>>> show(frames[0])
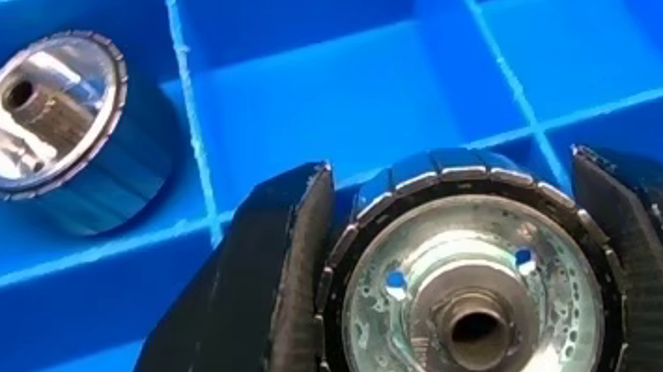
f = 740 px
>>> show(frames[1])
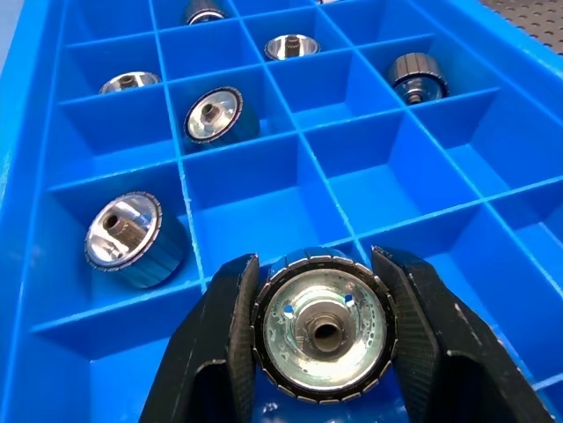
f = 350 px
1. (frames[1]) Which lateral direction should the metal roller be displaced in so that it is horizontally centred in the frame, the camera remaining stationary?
Right.
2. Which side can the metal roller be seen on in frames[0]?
Left.
